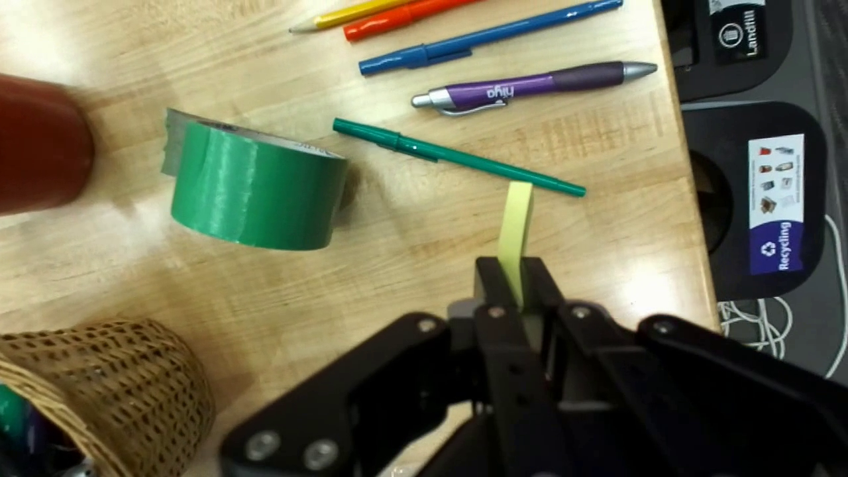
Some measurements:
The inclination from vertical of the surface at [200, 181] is 67°.
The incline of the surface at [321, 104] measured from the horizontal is 0°.
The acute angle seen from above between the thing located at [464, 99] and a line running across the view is 8°.
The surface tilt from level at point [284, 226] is 39°.
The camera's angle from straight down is 11°.
